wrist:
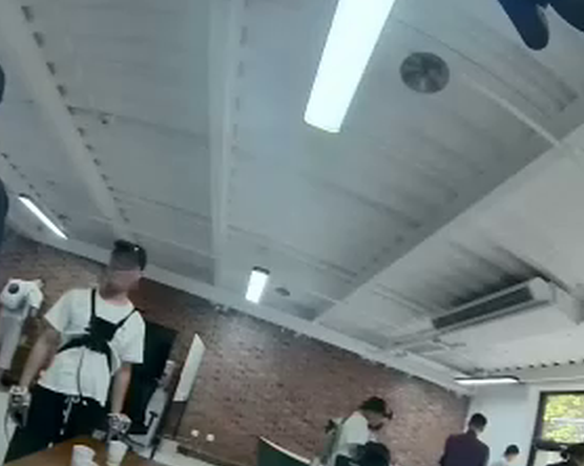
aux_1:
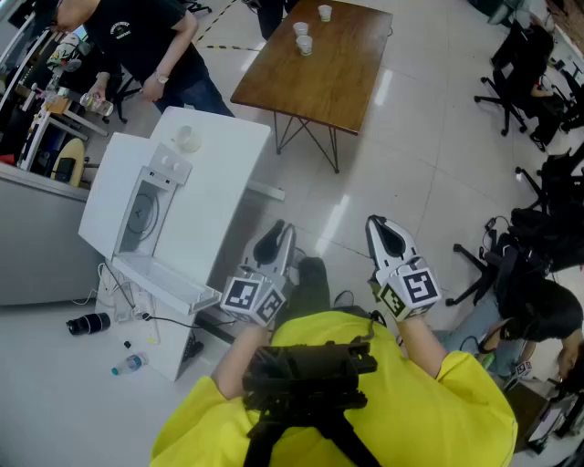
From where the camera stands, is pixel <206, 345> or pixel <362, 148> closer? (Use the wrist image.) pixel <362, 148>
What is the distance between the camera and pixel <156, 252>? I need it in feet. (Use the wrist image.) 15.1
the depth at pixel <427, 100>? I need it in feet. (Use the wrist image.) 5.9
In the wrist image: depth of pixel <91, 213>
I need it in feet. 13.7
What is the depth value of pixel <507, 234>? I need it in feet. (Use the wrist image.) 7.8
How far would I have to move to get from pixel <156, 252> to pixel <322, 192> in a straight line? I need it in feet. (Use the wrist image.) 9.7
